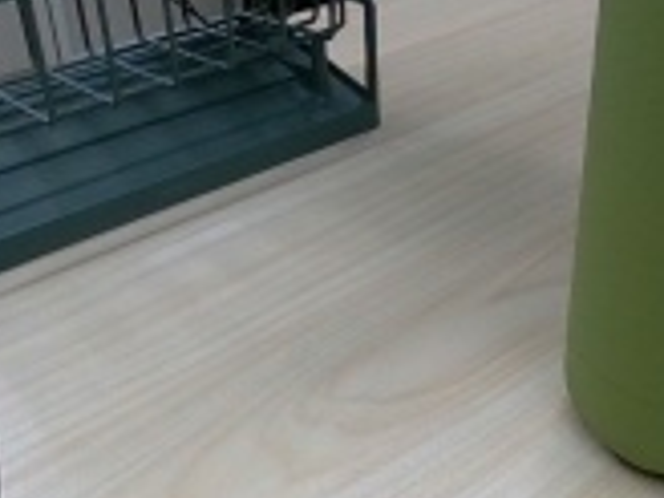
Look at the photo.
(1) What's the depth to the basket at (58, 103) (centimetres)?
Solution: 38.9 cm.
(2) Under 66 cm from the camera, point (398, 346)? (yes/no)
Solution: Yes.
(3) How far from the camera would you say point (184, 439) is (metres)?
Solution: 0.236 m.
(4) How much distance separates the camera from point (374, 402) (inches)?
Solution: 9.6 in.
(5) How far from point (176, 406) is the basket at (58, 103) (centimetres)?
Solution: 19.4 cm.
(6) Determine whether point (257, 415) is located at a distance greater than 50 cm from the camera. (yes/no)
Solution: No.
